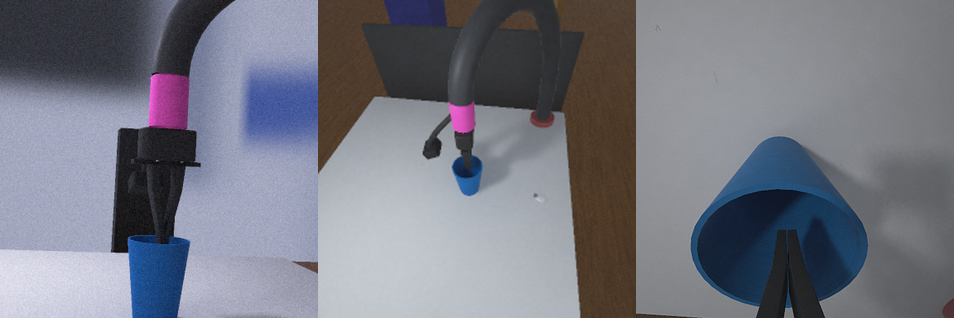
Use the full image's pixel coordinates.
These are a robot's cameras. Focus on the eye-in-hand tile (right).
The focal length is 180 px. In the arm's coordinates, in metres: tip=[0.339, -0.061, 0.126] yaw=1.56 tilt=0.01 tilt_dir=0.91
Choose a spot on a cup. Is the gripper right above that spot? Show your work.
Cup: at (758, 218)
Spot straight below the gripper: (783, 167)
Error right in the picture ~ -0.022 m
Error up in the picture ~ -0.024 m
Picture right, in the arm's axes = (cos(yaw), sin(yaw)) = (cos(1.56), sin(1.56)) = (0.011, 1.000)
Picture up, in the arm's axes = (-sin(yaw), cos(yaw)) = (-1.000, 0.011)
Move = error right * picture right + error up * picture up = -0.022 * (0.011, 1.000) + (-0.024) * (-1.000, 0.011) = (0.024, -0.022) m
Goal = tip + move = (0.339, -0.061) + (0.024, -0.022) = (0.363, -0.083) m
Distance to move = sqrt(0.024**2 + (-0.022)**2) = 0.033 m
Lined up (within 0.02 m)? 0.033 >= 0.02, so no
